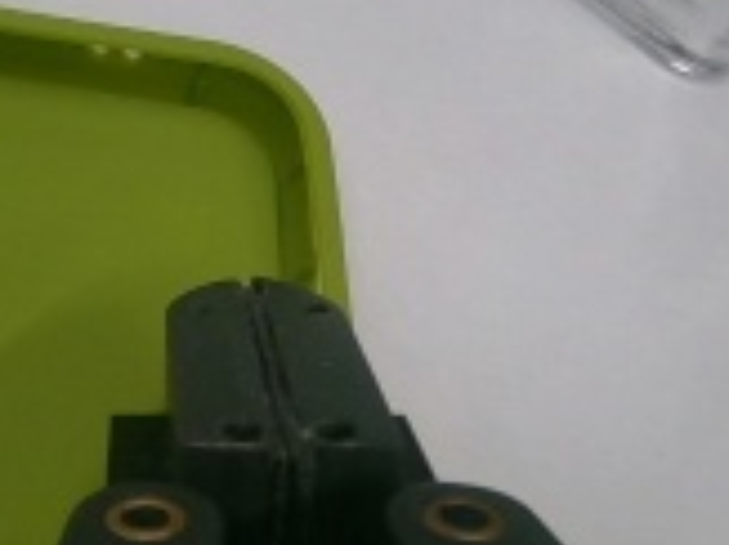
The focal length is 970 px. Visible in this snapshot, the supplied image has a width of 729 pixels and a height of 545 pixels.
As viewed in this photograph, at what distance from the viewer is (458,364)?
13.5 cm

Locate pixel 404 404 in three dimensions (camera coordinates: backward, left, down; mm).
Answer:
(-128, -4, 17)

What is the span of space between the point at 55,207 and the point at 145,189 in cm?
1.3

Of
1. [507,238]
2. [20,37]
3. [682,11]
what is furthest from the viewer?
[682,11]

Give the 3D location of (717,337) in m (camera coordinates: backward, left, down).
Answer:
(-0.156, -0.050, 0.010)

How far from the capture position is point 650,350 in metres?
0.150

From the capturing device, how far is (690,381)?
0.491ft

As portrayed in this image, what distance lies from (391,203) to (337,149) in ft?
0.038

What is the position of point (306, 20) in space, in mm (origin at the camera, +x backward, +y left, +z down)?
(-160, 10, -41)

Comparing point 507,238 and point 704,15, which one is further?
point 704,15

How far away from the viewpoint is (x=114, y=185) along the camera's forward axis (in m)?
0.126

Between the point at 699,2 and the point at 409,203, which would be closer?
the point at 409,203

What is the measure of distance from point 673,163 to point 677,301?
0.028 m

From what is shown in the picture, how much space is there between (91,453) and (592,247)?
0.085m

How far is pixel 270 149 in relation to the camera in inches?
5.66

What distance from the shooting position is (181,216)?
0.128 metres

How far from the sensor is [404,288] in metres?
0.139

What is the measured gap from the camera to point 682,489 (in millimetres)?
139

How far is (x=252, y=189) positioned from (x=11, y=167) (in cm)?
3.4

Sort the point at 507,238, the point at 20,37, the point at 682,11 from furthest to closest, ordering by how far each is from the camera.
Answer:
the point at 682,11
the point at 507,238
the point at 20,37

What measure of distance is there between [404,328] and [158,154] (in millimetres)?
41

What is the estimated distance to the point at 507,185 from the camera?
15.7 centimetres
